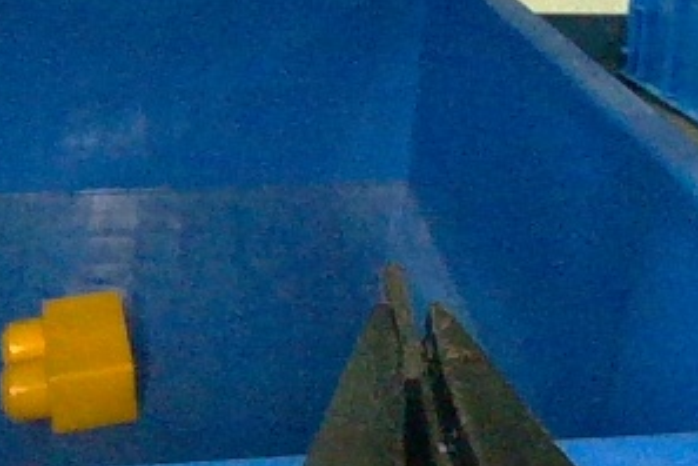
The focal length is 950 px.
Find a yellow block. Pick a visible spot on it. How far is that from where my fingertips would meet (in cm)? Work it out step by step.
Where the fingertips would meet: at (406, 343), depth: about 10.0 cm
Yellow block: at (71, 365), depth: about 42.4 cm
Forward = object depth - fingertip depth = 42.4 - 10.0 = 32.4 cm
Right of the fingertips: about -12.1 cm
Down from the fingertips: about 8.4 cm
Straight-line distance = sqrt(forward^2 + right^2 + down^2) = sqrt(32.4^2 + (-12.1)^2 + 8.4^2) = 35.6 cm
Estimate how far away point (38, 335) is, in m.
0.446
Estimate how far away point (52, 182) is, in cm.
64.6
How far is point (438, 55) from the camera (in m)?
0.597
